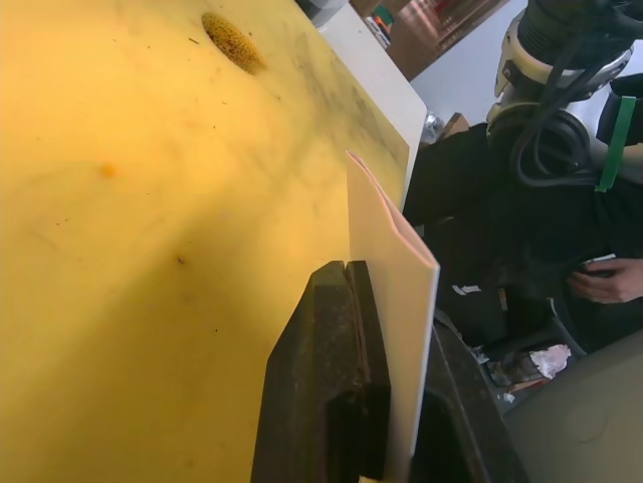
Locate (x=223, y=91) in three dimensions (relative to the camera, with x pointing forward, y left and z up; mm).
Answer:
(193, 47, 74)

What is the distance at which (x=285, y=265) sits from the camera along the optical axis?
16.7cm

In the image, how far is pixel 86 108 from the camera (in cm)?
13.0

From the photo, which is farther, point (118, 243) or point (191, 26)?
point (191, 26)

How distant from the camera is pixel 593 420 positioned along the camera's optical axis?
0.593 feet

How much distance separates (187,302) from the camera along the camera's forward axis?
0.405ft

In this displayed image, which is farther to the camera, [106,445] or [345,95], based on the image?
[345,95]

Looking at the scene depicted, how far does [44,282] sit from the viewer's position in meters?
0.097

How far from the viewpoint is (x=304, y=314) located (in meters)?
0.069

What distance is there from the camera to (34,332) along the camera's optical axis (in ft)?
0.297

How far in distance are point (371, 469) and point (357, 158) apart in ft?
0.212

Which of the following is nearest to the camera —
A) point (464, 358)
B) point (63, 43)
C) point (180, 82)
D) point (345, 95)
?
point (464, 358)

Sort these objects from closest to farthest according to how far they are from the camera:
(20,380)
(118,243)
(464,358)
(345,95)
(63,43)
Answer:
(464,358) < (20,380) < (118,243) < (63,43) < (345,95)

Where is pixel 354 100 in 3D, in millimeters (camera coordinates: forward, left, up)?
(321, -28, 116)

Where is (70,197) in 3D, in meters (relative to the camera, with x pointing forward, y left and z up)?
(0.112, 0.071, 0.013)

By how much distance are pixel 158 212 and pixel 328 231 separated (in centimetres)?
9.2

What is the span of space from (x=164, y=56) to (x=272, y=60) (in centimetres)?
9.2

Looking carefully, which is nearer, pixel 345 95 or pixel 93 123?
pixel 93 123

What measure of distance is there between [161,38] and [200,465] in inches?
6.77

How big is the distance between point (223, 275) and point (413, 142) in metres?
0.616

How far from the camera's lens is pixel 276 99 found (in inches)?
9.01

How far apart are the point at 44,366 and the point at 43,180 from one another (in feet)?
0.168

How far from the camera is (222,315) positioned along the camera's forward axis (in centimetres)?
13.1
